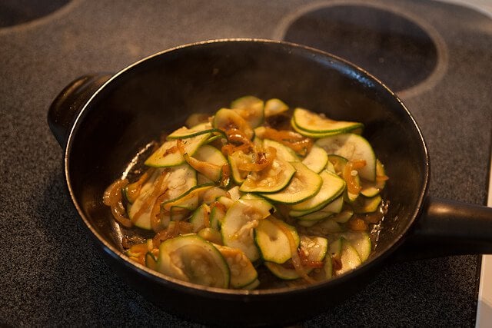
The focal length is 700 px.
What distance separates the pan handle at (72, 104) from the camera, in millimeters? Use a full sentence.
The distance from the camera to the pan handle at (72, 104) is 604mm.

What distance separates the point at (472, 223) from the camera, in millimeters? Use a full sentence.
The distance from the camera to the point at (472, 223) is 503mm.

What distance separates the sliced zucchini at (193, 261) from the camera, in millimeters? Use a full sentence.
The distance from the camera to the sliced zucchini at (193, 261) is 509mm.

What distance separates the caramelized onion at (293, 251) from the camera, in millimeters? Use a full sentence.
The distance from the camera to the caramelized onion at (293, 251) is 531mm.

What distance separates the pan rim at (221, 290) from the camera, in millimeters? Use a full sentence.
The distance from the camera to the pan rim at (221, 290) is 456mm.

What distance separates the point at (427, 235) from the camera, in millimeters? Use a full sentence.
The distance from the camera to the point at (427, 235) is 508mm.

